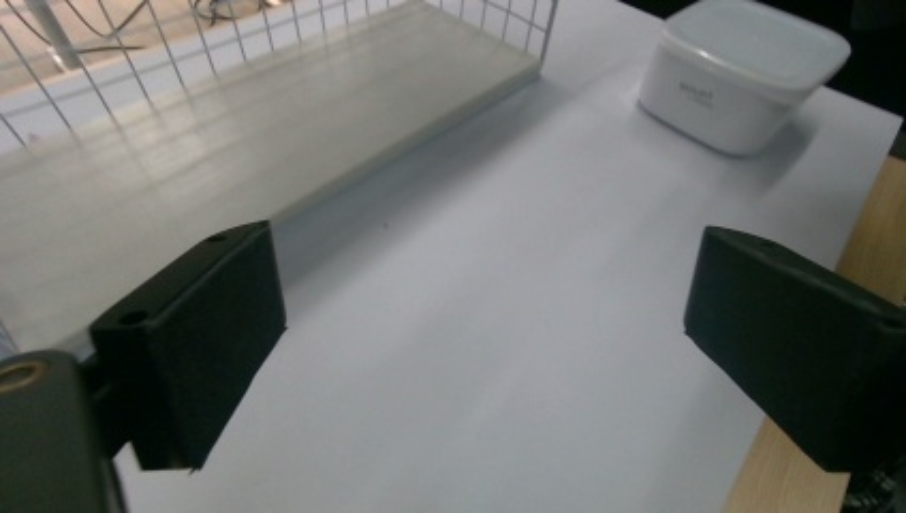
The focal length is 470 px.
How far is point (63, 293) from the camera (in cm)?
22.2
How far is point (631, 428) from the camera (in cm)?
21.9
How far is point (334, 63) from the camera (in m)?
0.367
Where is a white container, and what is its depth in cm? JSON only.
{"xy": [738, 73], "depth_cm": 31.3}
